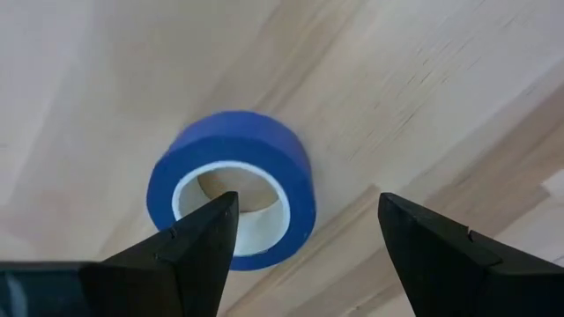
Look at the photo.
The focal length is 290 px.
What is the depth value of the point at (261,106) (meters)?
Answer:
~0.112 meters
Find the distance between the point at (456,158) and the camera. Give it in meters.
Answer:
~0.122 meters
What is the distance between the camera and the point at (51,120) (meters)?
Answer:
~0.115 meters
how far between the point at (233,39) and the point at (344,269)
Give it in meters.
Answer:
~0.124 meters
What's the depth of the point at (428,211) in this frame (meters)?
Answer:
~0.087 meters
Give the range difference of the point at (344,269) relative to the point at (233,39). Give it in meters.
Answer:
~0.052 meters
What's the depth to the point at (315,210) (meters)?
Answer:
~0.107 meters
